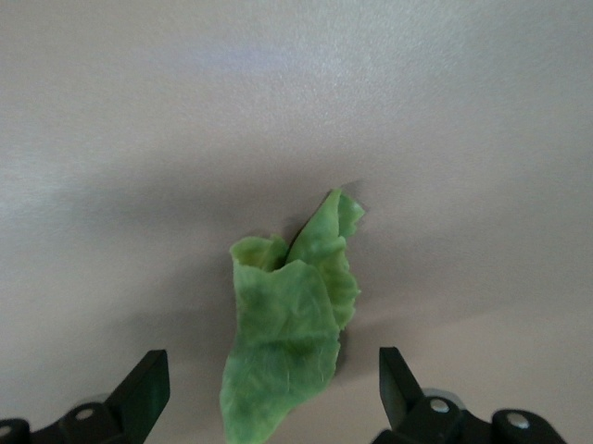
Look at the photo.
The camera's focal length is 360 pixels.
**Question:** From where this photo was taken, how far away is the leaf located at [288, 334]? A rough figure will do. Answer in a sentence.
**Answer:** Measured from the camera, the leaf located at [288, 334] is 16 centimeters away.

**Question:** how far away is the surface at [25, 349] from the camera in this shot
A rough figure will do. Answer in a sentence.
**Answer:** The surface at [25, 349] is at a depth of 18 centimeters.

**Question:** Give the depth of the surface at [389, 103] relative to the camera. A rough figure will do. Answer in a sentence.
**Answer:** The depth of the surface at [389, 103] is 15 centimeters.

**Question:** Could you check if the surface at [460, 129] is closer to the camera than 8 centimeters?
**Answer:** no

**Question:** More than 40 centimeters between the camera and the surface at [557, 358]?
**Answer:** no

